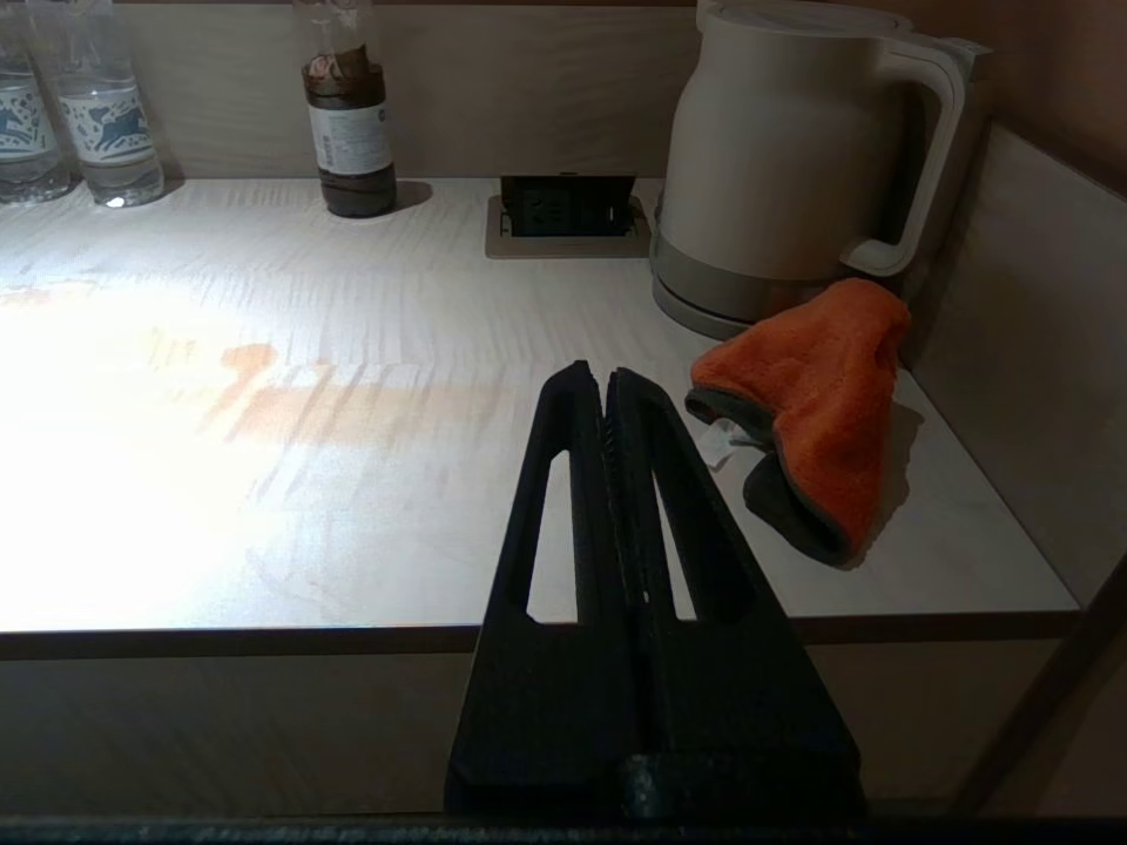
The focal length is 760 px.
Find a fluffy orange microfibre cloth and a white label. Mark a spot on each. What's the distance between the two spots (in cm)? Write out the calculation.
Fluffy orange microfibre cloth: pixel (798, 379), depth: about 36.8 cm
White label: pixel (350, 136), depth: about 61.0 cm
Gap across the image: about 35.3 cm
Depth gap = 61.0 - 36.8 = 24.2 cm
Total distance = sqrt(gap across the image^2 + depth gap^2) = sqrt(35.3^2 + 24.2^2) = 42.8 cm
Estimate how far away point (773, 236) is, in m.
0.443
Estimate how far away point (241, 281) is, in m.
0.541
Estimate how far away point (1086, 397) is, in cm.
32.5
